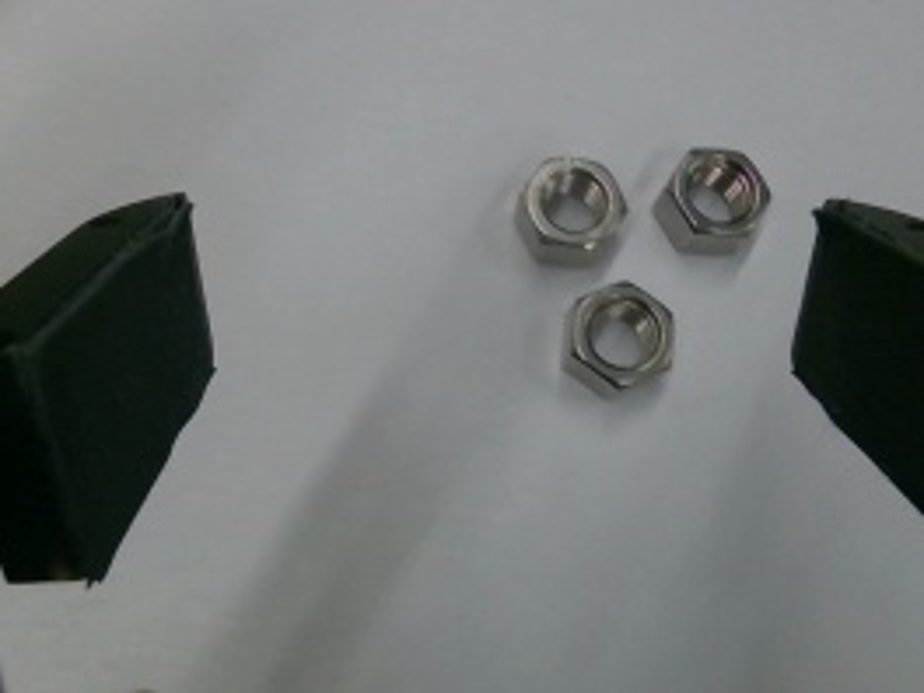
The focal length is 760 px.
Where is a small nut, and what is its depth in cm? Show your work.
Location: (712, 197)
Edges: (685, 249), (741, 156)
Size in pixels = sqrt((741 - 685)**2 + (249 - 156)**2) = 109 px
Physical size ~ 2.3 cm
Distance = focal length * physical size / size in pixels = 760 * 2.3 / 109 = 16.0 cm
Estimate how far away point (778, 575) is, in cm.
15.2
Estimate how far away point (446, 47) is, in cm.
18.5
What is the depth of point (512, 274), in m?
0.168
